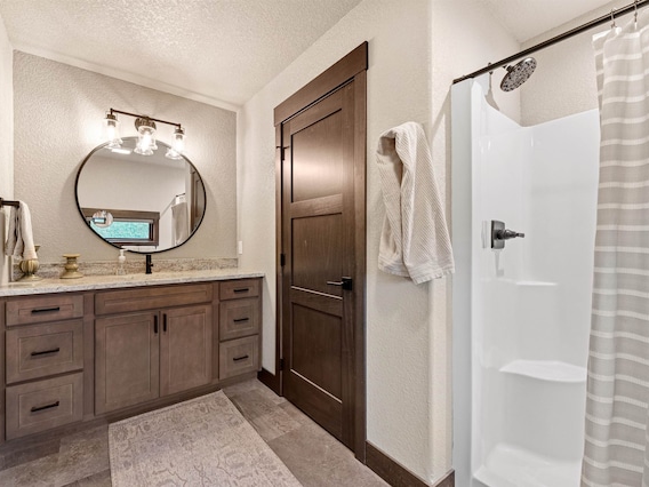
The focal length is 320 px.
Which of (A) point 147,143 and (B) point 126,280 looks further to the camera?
(A) point 147,143

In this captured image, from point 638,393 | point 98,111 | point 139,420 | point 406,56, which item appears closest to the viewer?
point 638,393

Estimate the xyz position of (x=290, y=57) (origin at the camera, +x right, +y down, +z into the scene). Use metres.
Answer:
(-0.24, -1.31, 2.23)

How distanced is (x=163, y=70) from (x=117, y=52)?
31 cm

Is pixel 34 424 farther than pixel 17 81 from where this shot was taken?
No

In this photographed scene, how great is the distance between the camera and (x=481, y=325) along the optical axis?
154cm

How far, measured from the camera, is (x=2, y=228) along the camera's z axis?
1882 millimetres

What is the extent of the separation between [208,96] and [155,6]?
1.09 metres

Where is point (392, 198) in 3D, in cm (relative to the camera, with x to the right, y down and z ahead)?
(30, -20, 141)

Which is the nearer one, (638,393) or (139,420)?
(638,393)

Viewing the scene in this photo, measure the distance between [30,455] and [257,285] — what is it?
5.32 ft

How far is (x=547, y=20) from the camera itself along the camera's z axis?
6.02 feet

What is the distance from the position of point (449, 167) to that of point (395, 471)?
4.76 ft

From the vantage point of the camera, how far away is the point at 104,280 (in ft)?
6.78

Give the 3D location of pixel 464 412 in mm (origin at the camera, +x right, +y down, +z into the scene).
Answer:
(635, 767, 1462)

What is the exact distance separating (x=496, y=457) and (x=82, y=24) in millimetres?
3365

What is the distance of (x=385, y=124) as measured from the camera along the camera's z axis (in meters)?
1.59

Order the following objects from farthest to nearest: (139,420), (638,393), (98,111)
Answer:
(98,111), (139,420), (638,393)

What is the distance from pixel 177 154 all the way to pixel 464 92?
2.28 meters

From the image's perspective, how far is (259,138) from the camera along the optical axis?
8.82 feet

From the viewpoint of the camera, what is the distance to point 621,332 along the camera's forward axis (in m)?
1.01

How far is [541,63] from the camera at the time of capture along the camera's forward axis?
205 cm

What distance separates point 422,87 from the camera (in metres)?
1.43
